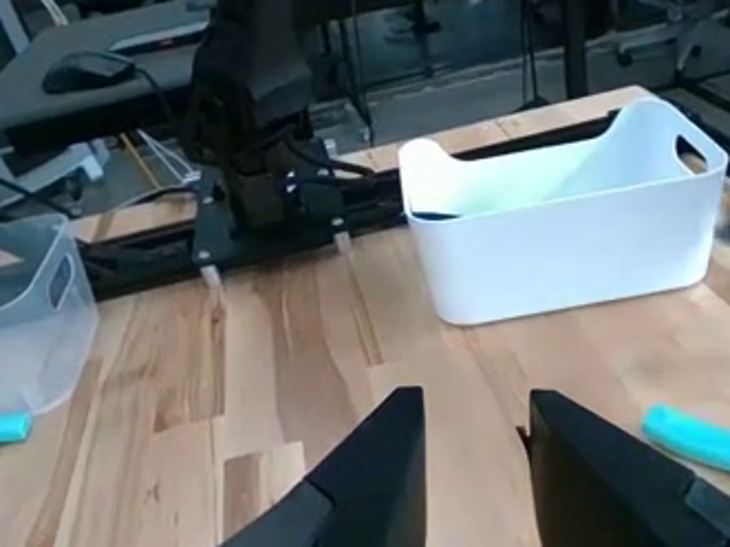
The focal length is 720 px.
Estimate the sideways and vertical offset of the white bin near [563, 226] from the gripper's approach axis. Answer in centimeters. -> 7.4 centimetres right, 5.7 centimetres down
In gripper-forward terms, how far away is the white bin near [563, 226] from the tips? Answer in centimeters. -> 31.0 centimetres
